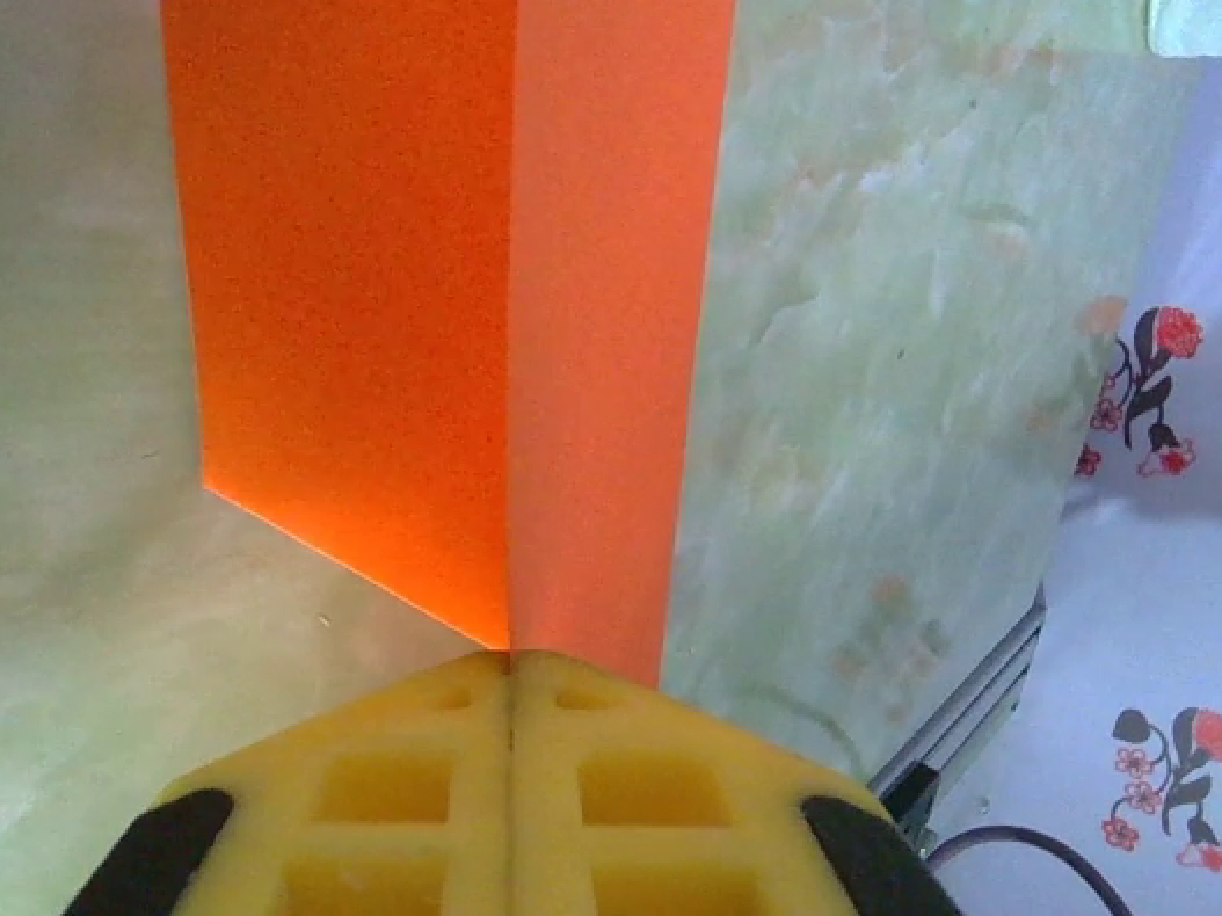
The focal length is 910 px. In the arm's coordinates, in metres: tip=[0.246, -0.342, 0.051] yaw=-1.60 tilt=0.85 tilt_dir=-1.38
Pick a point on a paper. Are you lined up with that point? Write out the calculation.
Paper: pixel (457, 221)
Where the gripper would land if lowered vertically: (511, 643)
Offset right in the picture ≈ -0.004 m
Offset up in the picture ≈ 0.045 m
Picture right, in the arm's axes = (cos(yaw), sin(yaw)) = (cos(-1.60), sin(-1.60)) = (-0.029, -1.000)
Picture up, in the arm's axes = (-sin(yaw), cos(yaw)) = (1.000, -0.029)
Move = offset right * picture right + offset up * picture up = -0.004 * (-0.029, -1.000) + 0.045 * (1.000, -0.029) = (0.045, 0.003) m
New position = tip + move = (0.246, -0.342) + (0.045, 0.003) = (0.291, -0.339) m
Distance to move = sqrt(0.045^2 + 0.003^2) = 0.045 m
Lined up (within 0.02 m)? 0.045 >= 0.02, so no
